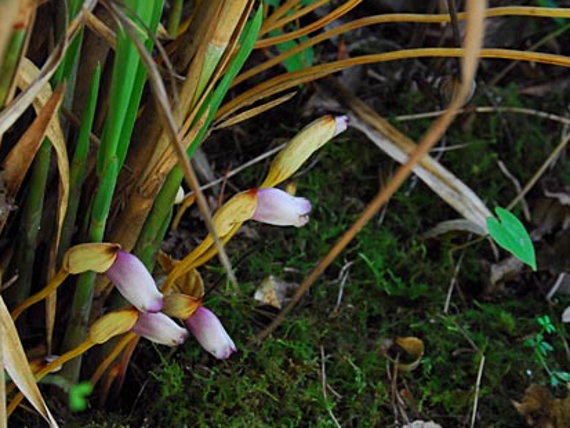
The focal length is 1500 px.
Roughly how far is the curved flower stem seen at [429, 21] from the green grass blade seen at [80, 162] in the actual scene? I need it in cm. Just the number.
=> 13.1
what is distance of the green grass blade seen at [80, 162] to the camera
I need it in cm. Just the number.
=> 46.2
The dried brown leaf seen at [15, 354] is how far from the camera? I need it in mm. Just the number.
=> 451
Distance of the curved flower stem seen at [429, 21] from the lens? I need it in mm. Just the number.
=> 511
